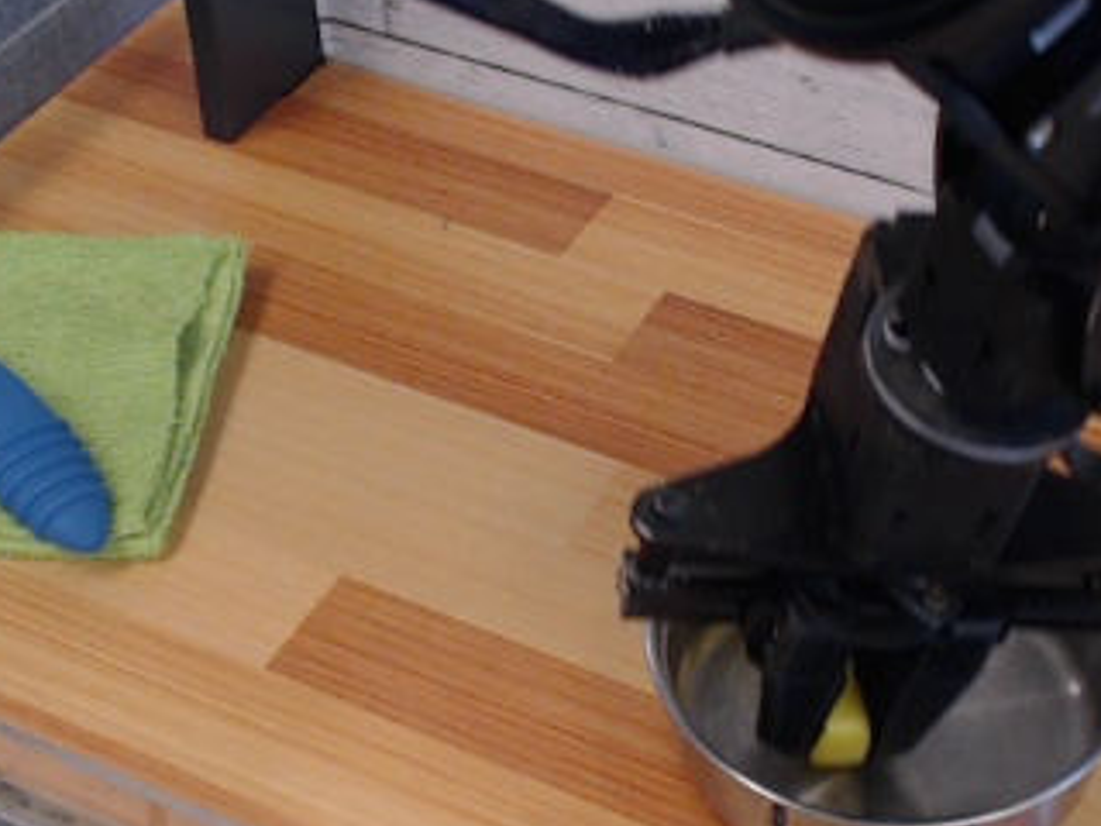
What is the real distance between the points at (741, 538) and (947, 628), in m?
0.047
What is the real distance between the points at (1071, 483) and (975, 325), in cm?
7.6
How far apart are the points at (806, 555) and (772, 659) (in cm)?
2.8
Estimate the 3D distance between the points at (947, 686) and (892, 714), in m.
0.018
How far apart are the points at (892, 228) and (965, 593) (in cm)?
7.1
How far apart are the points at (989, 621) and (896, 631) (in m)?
0.031
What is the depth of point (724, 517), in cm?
37.3
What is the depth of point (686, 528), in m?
0.370
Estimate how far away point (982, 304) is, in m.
0.324
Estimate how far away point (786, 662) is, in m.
0.389
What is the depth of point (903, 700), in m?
0.411
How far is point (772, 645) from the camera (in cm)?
38.9
